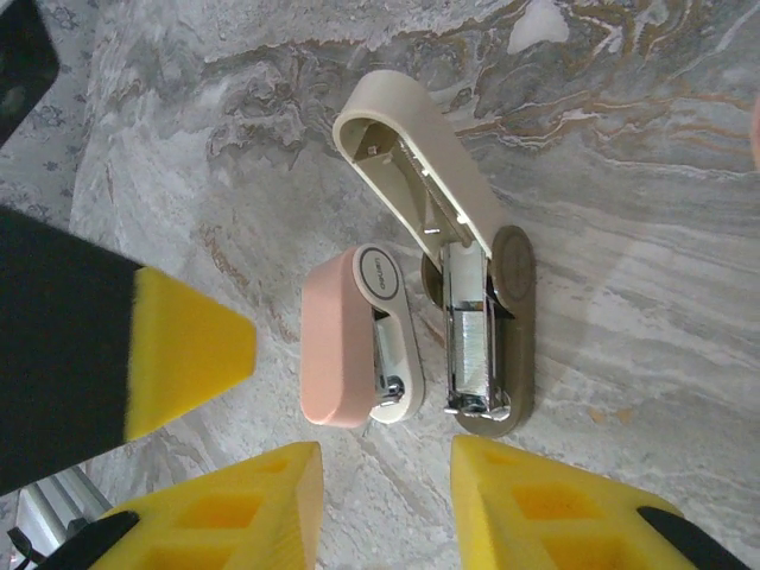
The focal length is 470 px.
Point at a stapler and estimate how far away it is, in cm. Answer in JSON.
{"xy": [392, 133], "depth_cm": 10.9}
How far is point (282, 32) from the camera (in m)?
0.259
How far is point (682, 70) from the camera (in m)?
0.126
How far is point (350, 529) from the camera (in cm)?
19.1
